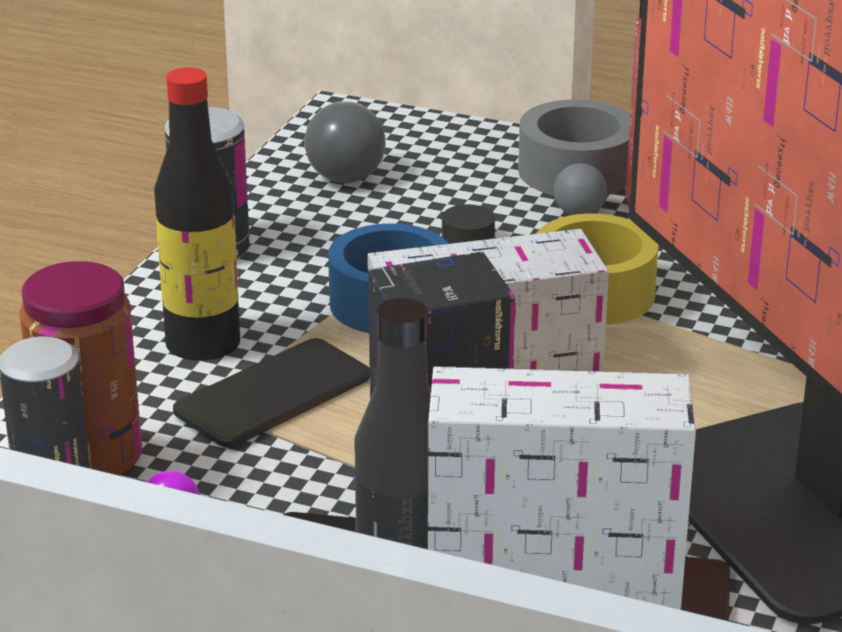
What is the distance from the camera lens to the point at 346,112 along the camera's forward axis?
183.9 cm

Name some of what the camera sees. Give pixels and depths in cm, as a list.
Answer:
- cap (467,224): 175.6 cm

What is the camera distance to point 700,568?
137.6cm

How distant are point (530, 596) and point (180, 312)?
2.805 ft

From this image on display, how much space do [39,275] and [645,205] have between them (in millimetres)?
460

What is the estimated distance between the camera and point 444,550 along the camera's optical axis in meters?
1.204

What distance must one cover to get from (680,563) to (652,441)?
0.291ft

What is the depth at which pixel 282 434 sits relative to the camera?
152.3 centimetres

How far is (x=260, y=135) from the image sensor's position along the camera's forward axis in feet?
10.101

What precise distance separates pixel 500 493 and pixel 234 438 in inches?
14.65

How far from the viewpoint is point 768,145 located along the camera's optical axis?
138.0cm

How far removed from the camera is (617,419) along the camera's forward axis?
1160mm

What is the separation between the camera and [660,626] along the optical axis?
0.764m

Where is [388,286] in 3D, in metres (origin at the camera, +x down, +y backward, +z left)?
(-0.019, -1.331, 0.021)

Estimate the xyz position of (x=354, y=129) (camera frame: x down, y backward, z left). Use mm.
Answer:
(-167, -1832, 59)

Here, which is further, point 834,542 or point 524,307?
point 524,307

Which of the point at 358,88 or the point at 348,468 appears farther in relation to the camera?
the point at 358,88
